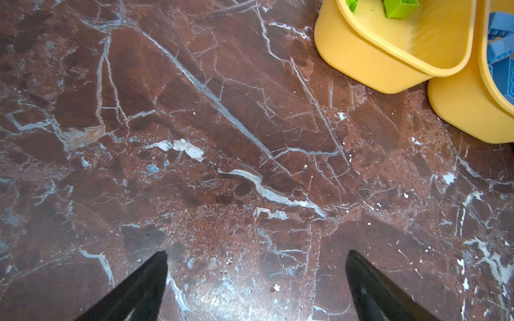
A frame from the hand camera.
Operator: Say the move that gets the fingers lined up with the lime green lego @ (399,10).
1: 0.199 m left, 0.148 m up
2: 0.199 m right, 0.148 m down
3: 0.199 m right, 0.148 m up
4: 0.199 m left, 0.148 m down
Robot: 3
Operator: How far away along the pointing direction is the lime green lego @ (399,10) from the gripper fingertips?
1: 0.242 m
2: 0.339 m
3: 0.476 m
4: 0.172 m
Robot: 1
